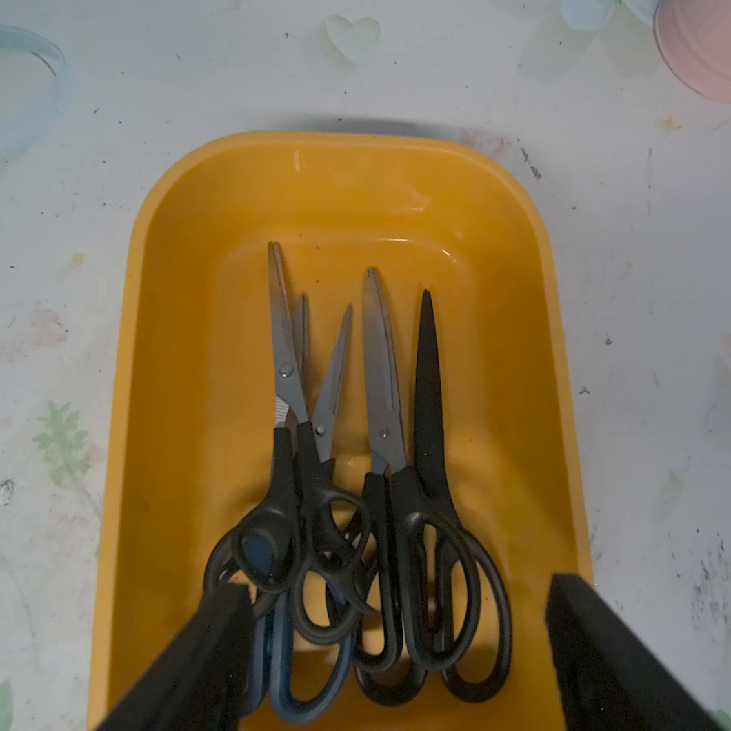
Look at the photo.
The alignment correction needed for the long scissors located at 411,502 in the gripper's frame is 1.0 cm to the right and 6.8 cm down.
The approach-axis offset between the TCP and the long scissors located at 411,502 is 9.1 cm.
